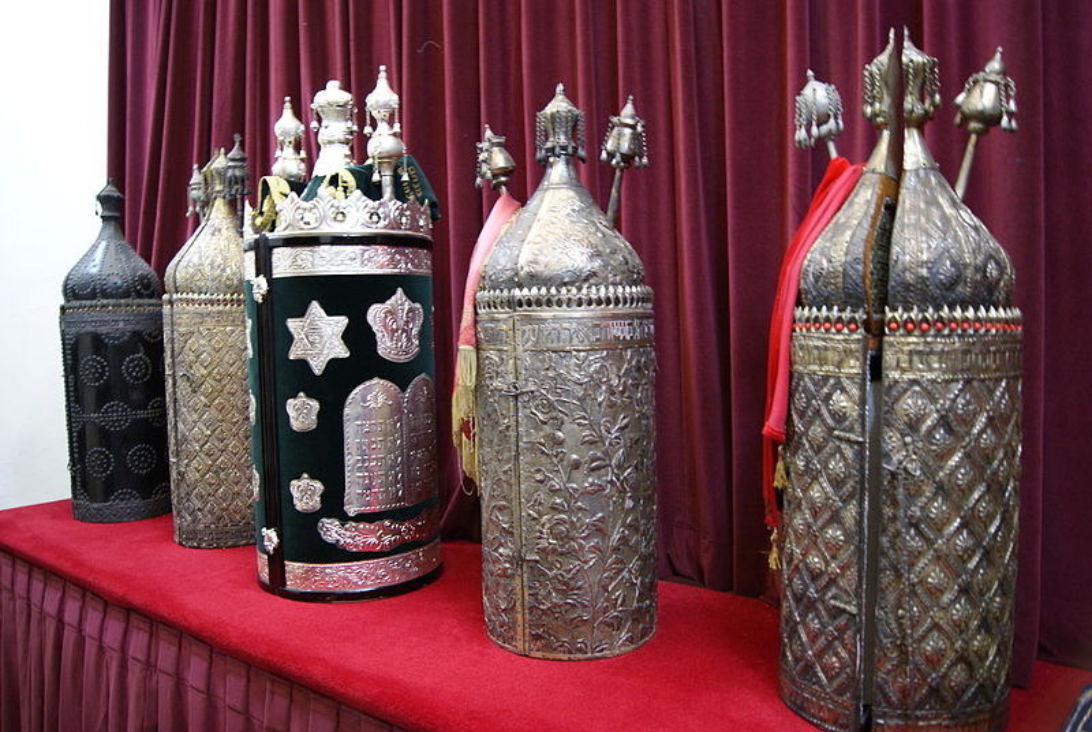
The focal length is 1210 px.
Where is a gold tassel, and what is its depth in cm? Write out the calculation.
Position in the image: (466, 410)
Opposite edges: (464, 346), (475, 484)
Apparent span = √((475 − 464)² + (484 − 346)²) = 138 px
Real span ≈ 22.9 cm
Distance from the camera = focal length × real span / apparent span = 1210 × 22.9 / 138 = 200.8 cm
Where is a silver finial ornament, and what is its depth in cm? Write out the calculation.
Position in the image: (984, 109)
Opposite edges: (957, 194), (1001, 48)
Apparent span = √((1001 − 957)² + (194 − 48)²) = 152 px
Real span ≈ 20.2 cm
Distance from the camera = focal length × real span / apparent span = 1210 × 20.2 / 152 = 160.8 cm
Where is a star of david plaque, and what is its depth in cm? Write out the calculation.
Position in the image: (317, 338)
Opposite edges: (314, 301), (321, 374)
Apparent span = √((321 − 314)² + (374 − 301)²) = 73 px
Real span ≈ 13.1 cm
Distance from the camera = focal length × real span / apparent span = 1210 × 13.1 / 73 = 217.1 cm
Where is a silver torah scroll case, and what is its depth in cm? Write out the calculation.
Position in the image: (567, 413)
Opposite edges: (563, 89), (571, 658)
Apparent span = √((571 − 563)² + (658 − 89)²) = 569 px
Real span ≈ 87.1 cm
Distance from the camera = focal length × real span / apparent span = 1210 × 87.1 / 569 = 185.2 cm
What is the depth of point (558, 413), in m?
1.821
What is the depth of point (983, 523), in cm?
156.2
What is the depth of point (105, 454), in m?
2.741
